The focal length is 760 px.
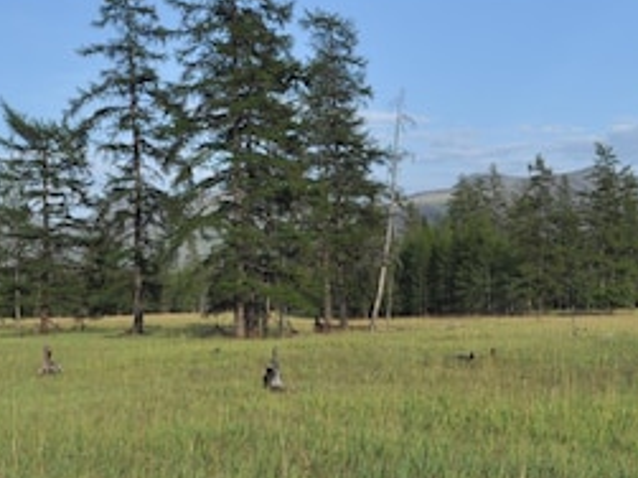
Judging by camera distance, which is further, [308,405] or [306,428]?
[308,405]

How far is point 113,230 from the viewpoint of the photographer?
114ft

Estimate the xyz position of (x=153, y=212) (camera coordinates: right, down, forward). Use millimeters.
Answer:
(-7449, -1129, 33888)

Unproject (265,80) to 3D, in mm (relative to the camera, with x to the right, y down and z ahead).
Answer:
(-2006, -5580, 28074)

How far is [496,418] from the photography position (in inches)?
351

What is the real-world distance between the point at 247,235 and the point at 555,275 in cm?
4169

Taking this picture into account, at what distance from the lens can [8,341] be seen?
1070 inches

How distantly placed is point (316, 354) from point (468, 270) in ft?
167

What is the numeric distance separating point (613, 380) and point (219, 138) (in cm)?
1879

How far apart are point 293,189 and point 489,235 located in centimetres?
4262

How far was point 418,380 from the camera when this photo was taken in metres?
12.9

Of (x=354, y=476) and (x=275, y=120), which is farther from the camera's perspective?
(x=275, y=120)

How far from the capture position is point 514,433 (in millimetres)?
8148

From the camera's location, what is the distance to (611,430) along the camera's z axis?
8.25m

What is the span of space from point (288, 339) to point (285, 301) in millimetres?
1602

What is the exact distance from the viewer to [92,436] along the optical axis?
7.73 meters

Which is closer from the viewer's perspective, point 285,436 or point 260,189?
point 285,436

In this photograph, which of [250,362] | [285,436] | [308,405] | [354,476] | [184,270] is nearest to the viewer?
[354,476]

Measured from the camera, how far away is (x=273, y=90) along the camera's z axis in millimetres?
28715

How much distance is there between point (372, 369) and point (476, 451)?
7.62 meters

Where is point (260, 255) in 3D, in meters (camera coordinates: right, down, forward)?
(-2.17, 0.66, 27.58)

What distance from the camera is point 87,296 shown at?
39.5 m

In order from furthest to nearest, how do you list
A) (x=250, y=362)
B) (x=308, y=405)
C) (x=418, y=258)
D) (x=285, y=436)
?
(x=418, y=258), (x=250, y=362), (x=308, y=405), (x=285, y=436)
